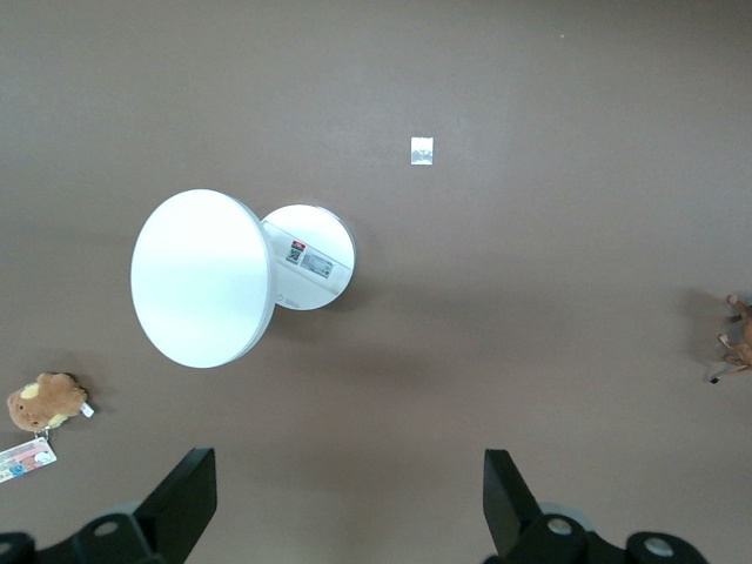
**Can I get the width of the disc near (235, 276)?**
That'd be about 9.4 cm.

**What's the range from the camera to the card tag near (26, 458)?**
Approximately 58.4 cm.

